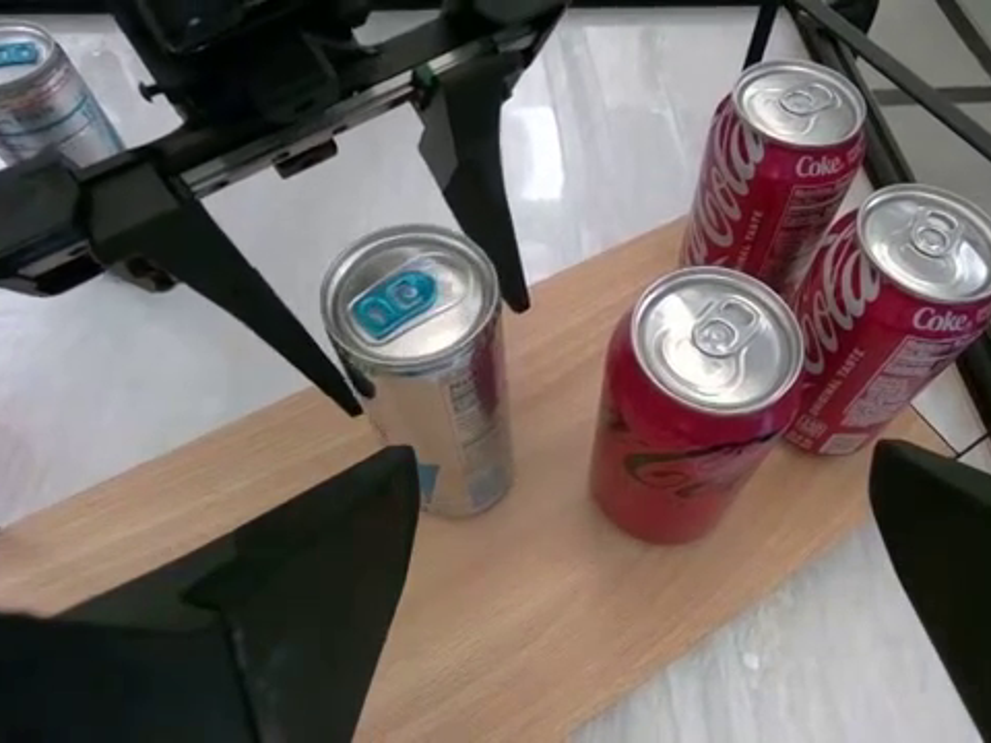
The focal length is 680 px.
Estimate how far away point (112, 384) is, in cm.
37.5
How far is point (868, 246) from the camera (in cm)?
23.3
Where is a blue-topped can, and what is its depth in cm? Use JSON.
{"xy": [411, 300], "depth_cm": 19.7}
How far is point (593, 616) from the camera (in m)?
0.277
